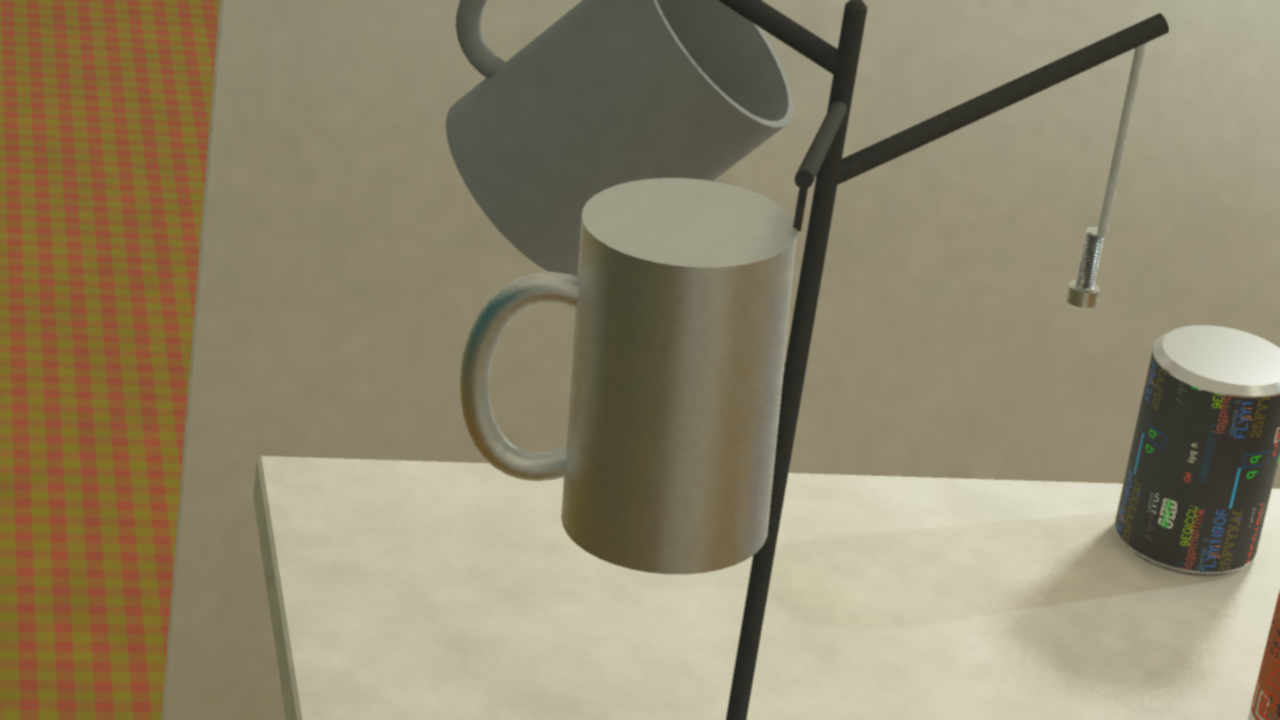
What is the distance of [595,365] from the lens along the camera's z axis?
112.7cm

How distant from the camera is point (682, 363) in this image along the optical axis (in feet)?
3.646

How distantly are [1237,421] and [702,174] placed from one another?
1.506 ft

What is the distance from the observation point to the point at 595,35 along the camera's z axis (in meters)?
1.350

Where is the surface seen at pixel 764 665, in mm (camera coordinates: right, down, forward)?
(59, 144, 1632)

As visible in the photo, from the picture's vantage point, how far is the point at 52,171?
3.829 m

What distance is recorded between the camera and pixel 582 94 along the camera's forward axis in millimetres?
1349

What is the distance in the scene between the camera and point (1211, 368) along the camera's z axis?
1.730 meters

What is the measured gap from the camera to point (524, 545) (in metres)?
1.704

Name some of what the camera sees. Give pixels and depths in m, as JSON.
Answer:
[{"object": "can", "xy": [1203, 452], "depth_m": 1.731}, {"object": "mug", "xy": [659, 374], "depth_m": 1.114}]

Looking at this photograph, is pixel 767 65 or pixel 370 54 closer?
pixel 767 65

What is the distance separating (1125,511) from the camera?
1776 millimetres

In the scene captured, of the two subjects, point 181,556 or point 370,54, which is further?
point 181,556

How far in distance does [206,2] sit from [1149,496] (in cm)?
275.5

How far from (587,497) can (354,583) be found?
0.520 m

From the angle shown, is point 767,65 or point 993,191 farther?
point 993,191

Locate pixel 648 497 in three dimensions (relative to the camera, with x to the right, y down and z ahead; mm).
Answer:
(3, 45, 1134)

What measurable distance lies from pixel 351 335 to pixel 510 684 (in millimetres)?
485
